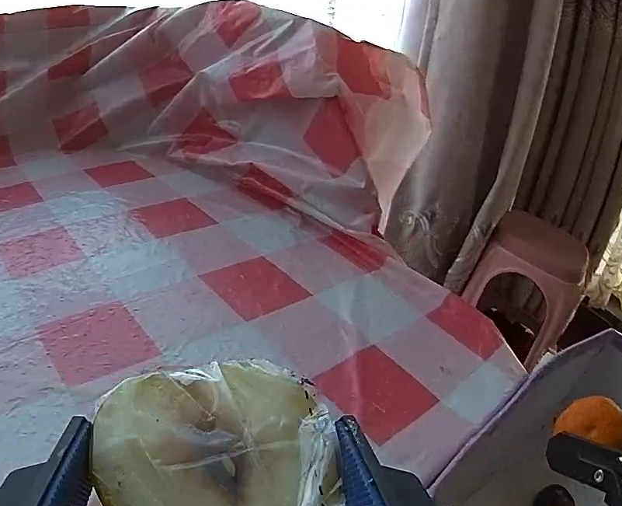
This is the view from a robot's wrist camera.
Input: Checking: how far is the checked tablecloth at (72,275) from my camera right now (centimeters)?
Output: 28.8
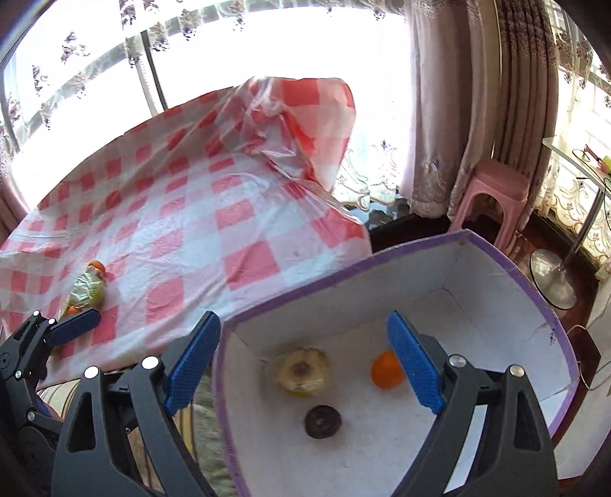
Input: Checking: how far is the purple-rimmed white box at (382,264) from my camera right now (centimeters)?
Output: 23.7
